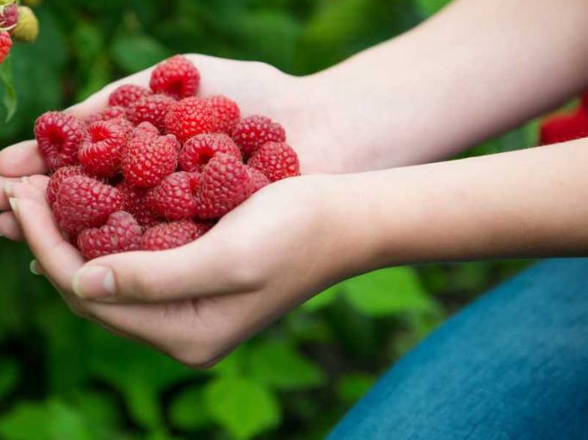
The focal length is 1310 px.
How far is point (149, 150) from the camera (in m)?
0.453
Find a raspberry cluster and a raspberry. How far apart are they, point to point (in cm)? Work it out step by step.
Raspberry cluster: pixel (156, 163), depth ≈ 45.3 cm
Raspberry: pixel (85, 204), depth ≈ 43.5 cm
Offset across the image ≈ 2.7 cm
Depth offset = 45.3 - 43.5 = 1.8 cm
Straight-line distance = √(offset across the image² + depth offset²) = √(2.7² + 1.8²) = 3.2 cm
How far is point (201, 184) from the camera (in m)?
0.445
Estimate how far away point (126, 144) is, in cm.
46.2
